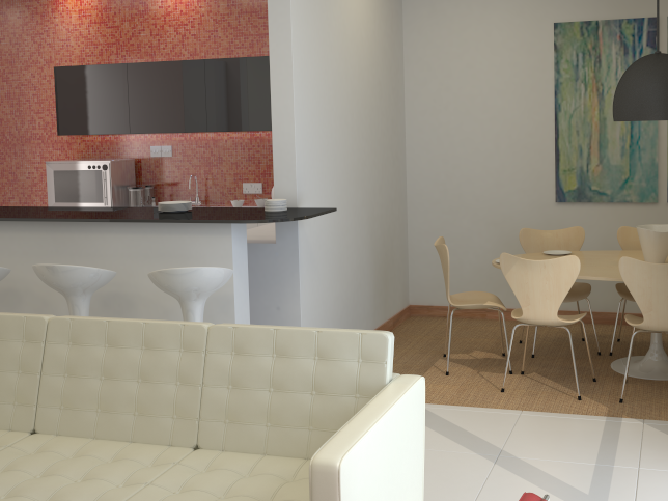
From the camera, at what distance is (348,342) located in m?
3.61

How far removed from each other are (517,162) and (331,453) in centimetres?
537

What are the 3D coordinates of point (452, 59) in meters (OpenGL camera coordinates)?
(1.03, 1.65, -7.83)

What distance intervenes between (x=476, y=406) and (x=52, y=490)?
9.52 ft

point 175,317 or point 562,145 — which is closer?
point 175,317

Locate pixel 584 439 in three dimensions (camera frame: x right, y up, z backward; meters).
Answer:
(1.36, -1.02, -4.97)

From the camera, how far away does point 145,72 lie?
851 cm

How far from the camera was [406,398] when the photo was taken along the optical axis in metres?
3.41

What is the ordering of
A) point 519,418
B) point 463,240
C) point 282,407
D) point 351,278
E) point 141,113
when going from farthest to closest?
1. point 141,113
2. point 463,240
3. point 351,278
4. point 519,418
5. point 282,407

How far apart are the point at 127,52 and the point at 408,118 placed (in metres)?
2.92

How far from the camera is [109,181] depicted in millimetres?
8665

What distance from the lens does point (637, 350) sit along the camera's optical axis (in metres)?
6.81

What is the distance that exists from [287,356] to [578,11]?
194 inches

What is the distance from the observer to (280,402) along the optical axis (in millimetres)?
3671

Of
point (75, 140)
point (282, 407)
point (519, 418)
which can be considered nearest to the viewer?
point (282, 407)

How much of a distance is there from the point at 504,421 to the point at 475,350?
5.56 ft

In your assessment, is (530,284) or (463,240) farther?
(463,240)

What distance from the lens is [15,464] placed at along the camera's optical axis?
3.71 metres

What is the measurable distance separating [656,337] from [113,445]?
3.94 m

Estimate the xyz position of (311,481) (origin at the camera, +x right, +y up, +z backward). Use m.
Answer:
(-0.06, -0.69, -2.80)

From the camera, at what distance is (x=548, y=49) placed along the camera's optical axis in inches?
297

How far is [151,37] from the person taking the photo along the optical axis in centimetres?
883
